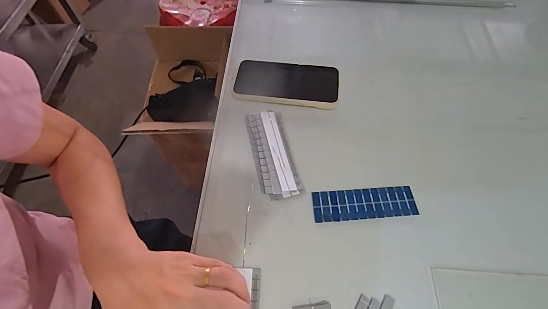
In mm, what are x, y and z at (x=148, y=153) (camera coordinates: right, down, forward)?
(-582, -2, 1311)

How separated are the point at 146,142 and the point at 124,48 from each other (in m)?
0.721

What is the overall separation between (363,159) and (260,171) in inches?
7.14

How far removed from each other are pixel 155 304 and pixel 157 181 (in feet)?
3.739

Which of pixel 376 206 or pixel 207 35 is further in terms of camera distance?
pixel 207 35

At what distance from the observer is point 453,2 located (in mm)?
584

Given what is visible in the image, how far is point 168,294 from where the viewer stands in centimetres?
25.4

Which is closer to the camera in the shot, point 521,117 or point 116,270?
point 116,270

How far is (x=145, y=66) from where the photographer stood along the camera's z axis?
162.9 centimetres

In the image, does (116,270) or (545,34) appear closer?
(116,270)

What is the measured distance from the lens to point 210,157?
378mm

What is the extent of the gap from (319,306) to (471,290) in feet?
0.543

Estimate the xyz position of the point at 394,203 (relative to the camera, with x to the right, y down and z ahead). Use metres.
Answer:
(0.148, 0.060, 0.348)

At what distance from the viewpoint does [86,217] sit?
0.296 metres

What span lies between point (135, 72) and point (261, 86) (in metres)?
1.460

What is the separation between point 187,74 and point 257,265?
75.5cm

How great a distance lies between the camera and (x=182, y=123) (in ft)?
2.529

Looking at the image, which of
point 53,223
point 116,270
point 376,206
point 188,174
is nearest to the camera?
point 116,270

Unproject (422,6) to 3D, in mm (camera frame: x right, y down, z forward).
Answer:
(307, -305, 583)

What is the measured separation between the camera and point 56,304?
317mm

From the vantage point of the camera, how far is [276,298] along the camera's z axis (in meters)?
0.296

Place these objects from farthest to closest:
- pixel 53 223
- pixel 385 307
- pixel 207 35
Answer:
1. pixel 207 35
2. pixel 53 223
3. pixel 385 307

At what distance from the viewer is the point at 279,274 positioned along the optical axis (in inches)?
12.09
